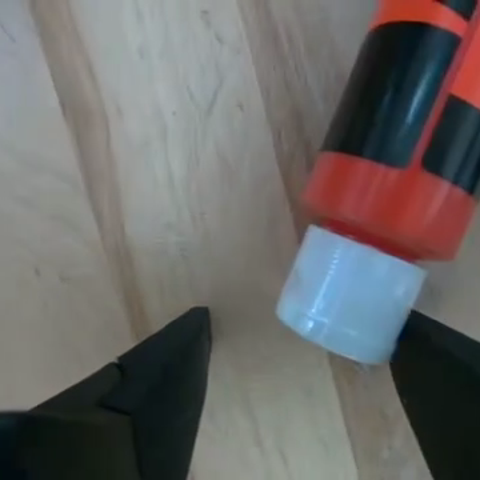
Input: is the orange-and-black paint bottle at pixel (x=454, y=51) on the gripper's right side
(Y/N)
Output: Y
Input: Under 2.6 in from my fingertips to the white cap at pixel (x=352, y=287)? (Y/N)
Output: Y
